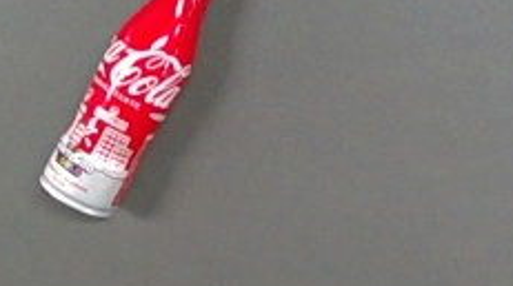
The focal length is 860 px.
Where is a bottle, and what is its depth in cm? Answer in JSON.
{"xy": [147, 65], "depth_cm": 52.0}
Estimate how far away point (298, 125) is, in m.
0.575
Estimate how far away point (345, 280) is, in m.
0.596
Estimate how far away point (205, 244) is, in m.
0.595
